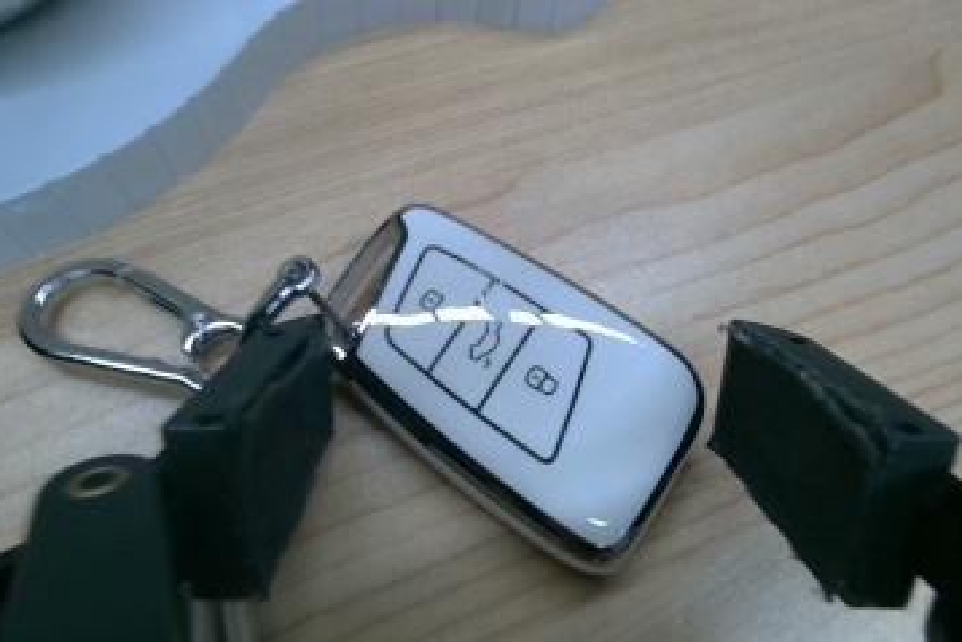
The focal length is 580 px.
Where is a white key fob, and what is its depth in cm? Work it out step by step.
Location: (541, 396)
Edges: (347, 274), (667, 487)
Apparent size = sqrt((667 - 347)^2 + (487 - 274)^2) = 384 px
True size ≈ 6.2 cm
Depth = focal length * true size / apparent size = 580 * 6.2 / 384 = 9.4 cm
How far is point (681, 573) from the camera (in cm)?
9.9
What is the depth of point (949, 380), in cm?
12.1
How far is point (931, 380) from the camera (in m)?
0.12
